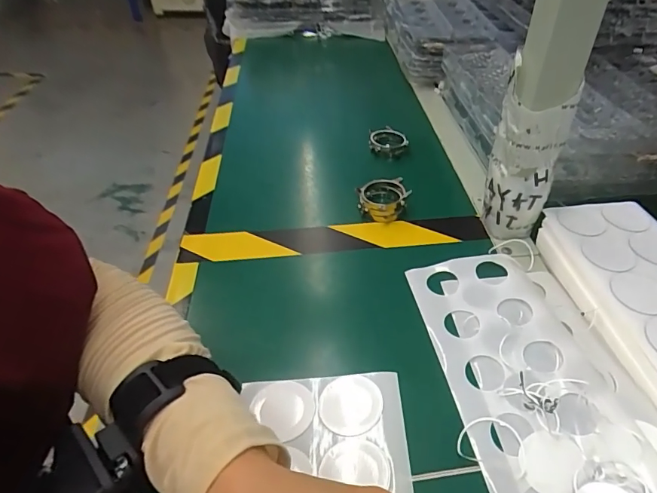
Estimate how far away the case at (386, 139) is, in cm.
56.6
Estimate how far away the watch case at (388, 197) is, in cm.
46.5
